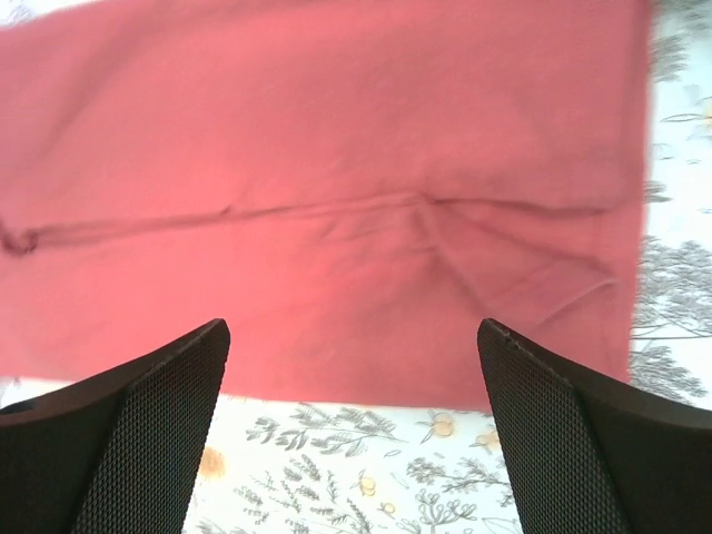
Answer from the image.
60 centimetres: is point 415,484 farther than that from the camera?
No.
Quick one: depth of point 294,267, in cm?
25.3
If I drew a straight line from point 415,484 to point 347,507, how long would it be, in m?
0.052
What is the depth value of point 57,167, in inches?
11.6
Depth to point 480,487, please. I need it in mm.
248
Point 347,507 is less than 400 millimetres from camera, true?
Yes.
